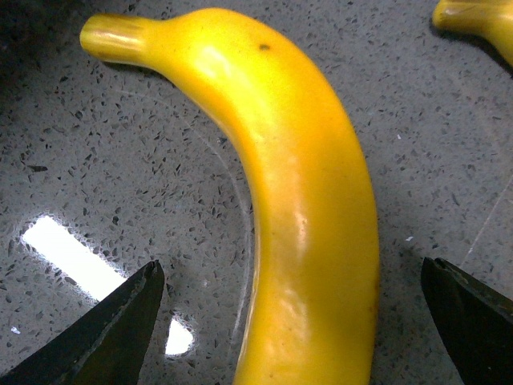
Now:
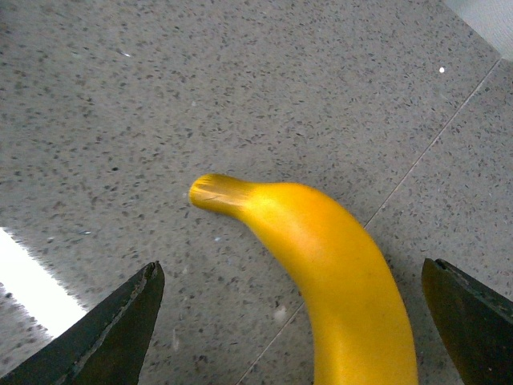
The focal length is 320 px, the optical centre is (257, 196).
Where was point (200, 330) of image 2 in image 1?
[464, 143]
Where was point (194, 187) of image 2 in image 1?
[442, 2]
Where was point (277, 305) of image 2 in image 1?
out of view
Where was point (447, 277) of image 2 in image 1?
on the gripper
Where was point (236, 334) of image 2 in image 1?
[496, 145]
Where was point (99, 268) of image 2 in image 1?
[360, 92]
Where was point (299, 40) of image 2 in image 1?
out of view
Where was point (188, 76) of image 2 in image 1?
out of view
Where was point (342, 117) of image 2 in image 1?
out of view
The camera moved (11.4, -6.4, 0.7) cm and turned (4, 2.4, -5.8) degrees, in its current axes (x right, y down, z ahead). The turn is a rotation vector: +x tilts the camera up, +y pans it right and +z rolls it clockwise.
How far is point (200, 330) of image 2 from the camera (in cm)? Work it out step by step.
In image 1: (464, 143)
Lens distortion: small
Corrected for the turn = (464, 143) rotated by (-4, -2.4, 5.8) degrees = (447, 187)
Disparity in x = 447 - 200 = 247 px
Pixels from centre = 447 - 257 = 190 px
Depth = (focal length * move right - pixels from centre * move ahead) / disparity = (320 * 11.4 - 190 * 0.7) / 247 = (3648 - 133) / 247 = 3515 / 247 = 14.2 cm
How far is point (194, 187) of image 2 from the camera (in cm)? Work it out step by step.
In image 1: (442, 2)
Lens distortion: small
Corrected for the turn = (442, 2) rotated by (-4, -2.4, 5.8) degrees = (435, 53)
Disparity in x = 435 - 194 = 241 px
Pixels from centre = 435 - 257 = 178 px
Depth = (focal length * move right - pixels from centre * move ahead) / disparity = (320 * 11.4 - 178 * 0.7) / 241 = (3648 - 124.6) / 241 = 3523.4 / 241 = 14.6 cm
